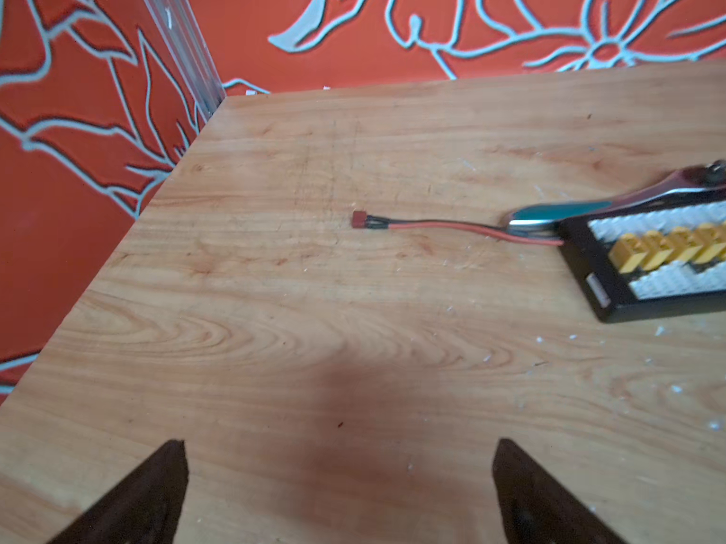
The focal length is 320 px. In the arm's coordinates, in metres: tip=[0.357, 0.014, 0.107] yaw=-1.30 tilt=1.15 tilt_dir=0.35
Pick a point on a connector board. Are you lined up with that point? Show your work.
Connector board: at (686, 259)
Where the gripper would land if it went straight down: (365, 494)
Gap right in the picture ≈ 0.195 m
Gap up in the picture ≈ 0.101 m
Picture right, in the arm's axes = (cos(yaw), sin(yaw)) = (cos(-1.30), sin(-1.30)) = (0.267, -0.964)
Picture up, in the arm's axes = (-sin(yaw), cos(yaw)) = (0.964, 0.267)
Move = gap right · picture right + gap up · picture up = 0.195 · (0.267, -0.964) + 0.101 · (0.964, 0.267) = (0.149, -0.161) m
New position = tip + move = (0.357, 0.014) + (0.149, -0.161) = (0.506, -0.147) m
Distance to move = √(0.149² + (-0.161)²) = 0.219 m
Lined up (within 0.02 m)? 0.219 ≥ 0.02, so no
